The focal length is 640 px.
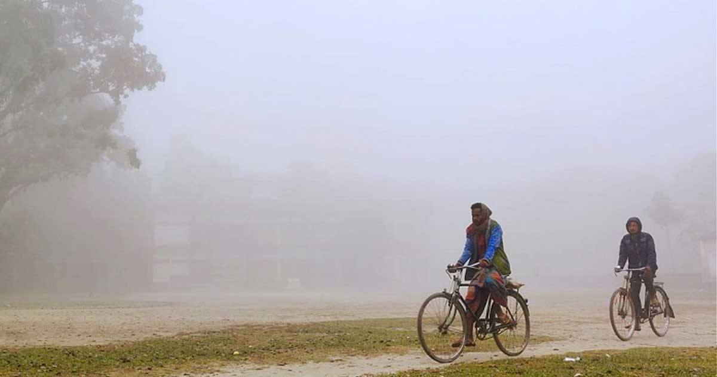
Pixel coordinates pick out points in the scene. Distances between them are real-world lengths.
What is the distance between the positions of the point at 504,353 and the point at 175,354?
4405mm

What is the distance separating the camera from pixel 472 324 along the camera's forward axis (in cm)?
823

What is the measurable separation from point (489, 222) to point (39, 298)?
31460mm

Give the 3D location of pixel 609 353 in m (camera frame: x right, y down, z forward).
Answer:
(3.34, 2.20, 8.45)

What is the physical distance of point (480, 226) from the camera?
8461mm

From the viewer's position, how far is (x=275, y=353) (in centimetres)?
878

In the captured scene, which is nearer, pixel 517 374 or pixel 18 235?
pixel 517 374

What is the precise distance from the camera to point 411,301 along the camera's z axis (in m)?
33.7

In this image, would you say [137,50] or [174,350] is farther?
[137,50]

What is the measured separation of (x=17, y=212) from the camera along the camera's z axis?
38.1 metres

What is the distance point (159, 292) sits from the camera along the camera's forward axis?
5628 cm

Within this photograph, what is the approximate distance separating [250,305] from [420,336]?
21.3 meters

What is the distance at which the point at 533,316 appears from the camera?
59.3 feet

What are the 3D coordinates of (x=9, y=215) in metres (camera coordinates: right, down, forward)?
(-20.66, 1.57, 37.59)

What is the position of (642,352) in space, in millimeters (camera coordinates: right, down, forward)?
(3884, 2234, 8688)

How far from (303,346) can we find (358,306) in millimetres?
17747

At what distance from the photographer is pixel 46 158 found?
35.4m

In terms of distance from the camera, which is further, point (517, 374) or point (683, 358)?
point (683, 358)

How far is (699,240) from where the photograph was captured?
5803 cm

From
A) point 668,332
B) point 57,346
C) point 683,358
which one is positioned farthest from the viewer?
point 668,332

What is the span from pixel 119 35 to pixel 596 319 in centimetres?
3270

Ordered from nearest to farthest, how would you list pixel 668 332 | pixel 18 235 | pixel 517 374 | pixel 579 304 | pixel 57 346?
pixel 517 374
pixel 57 346
pixel 668 332
pixel 579 304
pixel 18 235

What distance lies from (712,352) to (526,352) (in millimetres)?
2578
